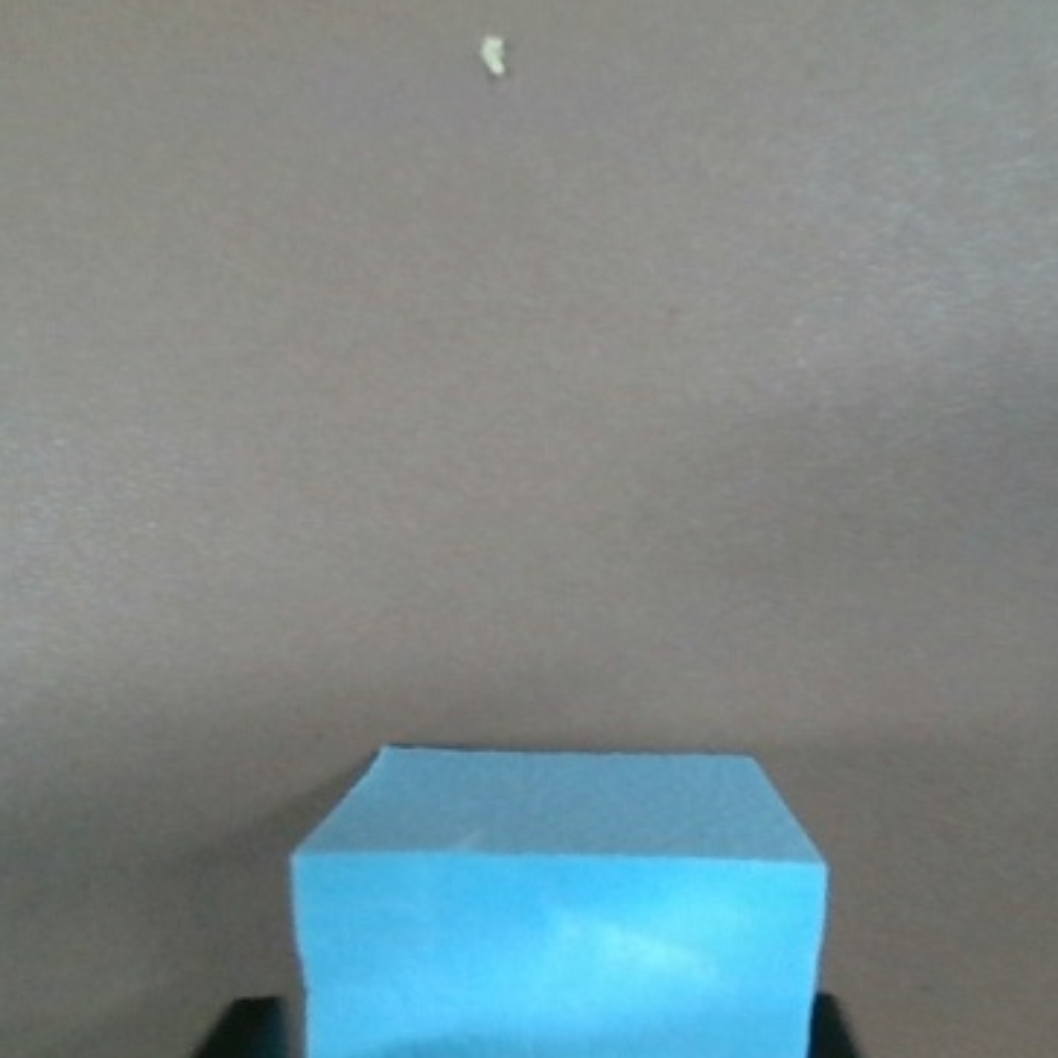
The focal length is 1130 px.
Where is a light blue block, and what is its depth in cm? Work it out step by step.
Pixel: (561, 945)
Endpoints: (307, 1036), (805, 1036)
Span in the image = 805 − 307 = 498 px
Real span ≈ 5.5 cm
Depth = focal length × real span / span in the image = 1130 × 5.5 / 498 = 12.5 cm
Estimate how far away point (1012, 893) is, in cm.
18.6
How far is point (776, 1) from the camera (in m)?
0.170
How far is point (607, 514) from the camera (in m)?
0.175
